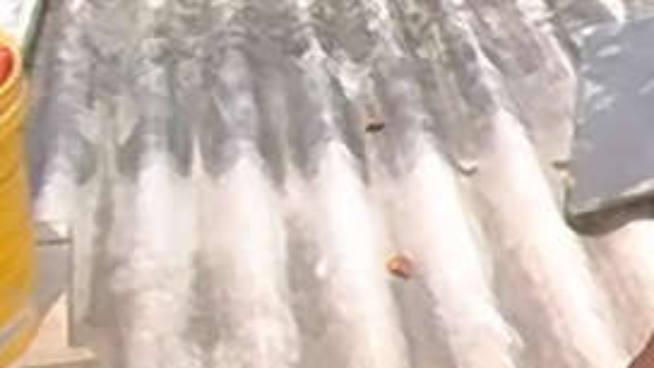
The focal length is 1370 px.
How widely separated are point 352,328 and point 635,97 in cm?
35.6

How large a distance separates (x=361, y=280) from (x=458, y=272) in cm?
7.2

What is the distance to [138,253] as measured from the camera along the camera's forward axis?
0.989m

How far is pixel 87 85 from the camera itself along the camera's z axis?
121.5cm

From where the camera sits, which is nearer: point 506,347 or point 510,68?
point 506,347

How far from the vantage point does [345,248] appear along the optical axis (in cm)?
102.6

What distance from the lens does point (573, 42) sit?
1.292 m

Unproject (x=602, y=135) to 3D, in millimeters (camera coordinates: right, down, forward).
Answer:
(221, -38, 1103)

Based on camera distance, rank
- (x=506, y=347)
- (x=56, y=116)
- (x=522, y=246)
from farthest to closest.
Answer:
1. (x=56, y=116)
2. (x=522, y=246)
3. (x=506, y=347)

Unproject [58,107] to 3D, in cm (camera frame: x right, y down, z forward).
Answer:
(-22.9, -6.5, 117.8)

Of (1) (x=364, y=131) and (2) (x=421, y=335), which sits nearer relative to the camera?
(2) (x=421, y=335)

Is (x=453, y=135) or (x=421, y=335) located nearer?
(x=421, y=335)

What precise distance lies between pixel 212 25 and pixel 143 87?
0.470 feet

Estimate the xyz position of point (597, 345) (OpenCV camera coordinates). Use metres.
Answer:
(0.185, 0.110, 0.929)

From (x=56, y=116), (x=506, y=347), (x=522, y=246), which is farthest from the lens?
(x=56, y=116)

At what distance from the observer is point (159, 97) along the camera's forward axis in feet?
3.925

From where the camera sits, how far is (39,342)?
89.6 cm

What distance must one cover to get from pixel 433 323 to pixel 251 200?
7.99 inches

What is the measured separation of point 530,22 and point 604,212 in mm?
353

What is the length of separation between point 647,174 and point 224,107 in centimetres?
36.8

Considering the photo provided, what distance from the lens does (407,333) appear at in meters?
0.943

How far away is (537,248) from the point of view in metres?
1.032

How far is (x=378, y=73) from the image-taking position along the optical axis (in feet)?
4.100
